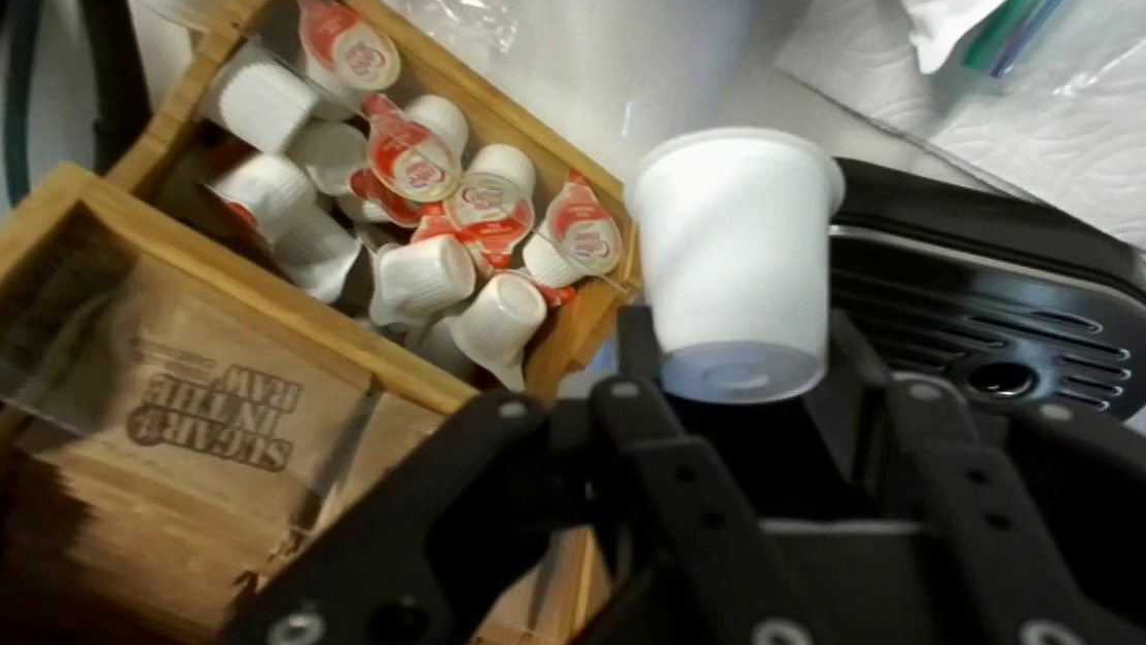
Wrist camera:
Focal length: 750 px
If a detector's box slid from the white creamer cup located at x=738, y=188 onto the white coffee pod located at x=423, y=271 by mistake, did it slide left or right? Answer: Left
If the image were flipped top-to-bottom, would the white coffee pod lie to the right or left of the white creamer cup? Answer: Left
Moving straight at a fixed speed, which of the white creamer cup or the white coffee pod would take the camera more seconds to touch? Answer: The white coffee pod
